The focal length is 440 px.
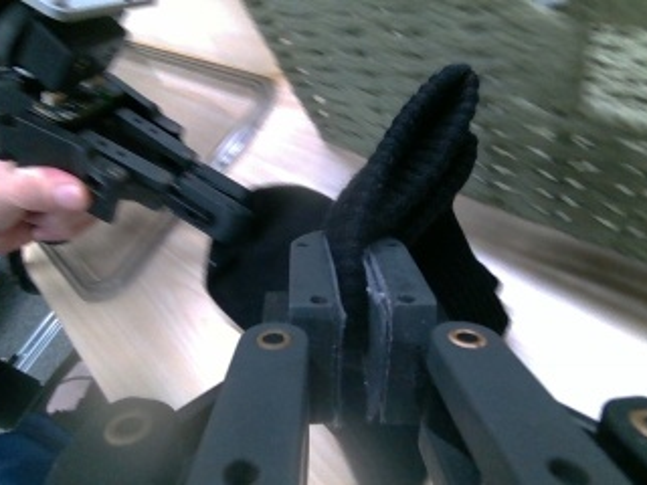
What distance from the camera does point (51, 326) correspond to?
1269mm

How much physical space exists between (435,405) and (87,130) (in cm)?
21.0

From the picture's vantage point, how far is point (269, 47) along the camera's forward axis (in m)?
0.218

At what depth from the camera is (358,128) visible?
9.01 inches

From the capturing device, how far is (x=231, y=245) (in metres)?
0.221

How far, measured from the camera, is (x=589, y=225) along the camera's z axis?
0.172 m

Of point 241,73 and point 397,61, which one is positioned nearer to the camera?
point 397,61

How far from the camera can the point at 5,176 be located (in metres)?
0.198

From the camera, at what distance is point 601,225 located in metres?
0.168

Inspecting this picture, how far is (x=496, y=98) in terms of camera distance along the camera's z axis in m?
0.149

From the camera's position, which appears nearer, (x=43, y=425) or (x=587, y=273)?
(x=587, y=273)

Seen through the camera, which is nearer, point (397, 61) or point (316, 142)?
point (397, 61)

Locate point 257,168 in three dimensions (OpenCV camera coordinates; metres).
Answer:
(-0.043, -0.049, 0.287)

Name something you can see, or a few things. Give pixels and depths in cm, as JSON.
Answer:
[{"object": "cloth", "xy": [413, 160], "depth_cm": 12.3}]

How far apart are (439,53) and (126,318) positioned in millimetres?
231

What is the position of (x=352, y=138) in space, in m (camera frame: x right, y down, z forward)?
(0.016, -0.058, 0.243)

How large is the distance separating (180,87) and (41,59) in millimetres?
195

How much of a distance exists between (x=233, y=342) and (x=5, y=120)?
152mm
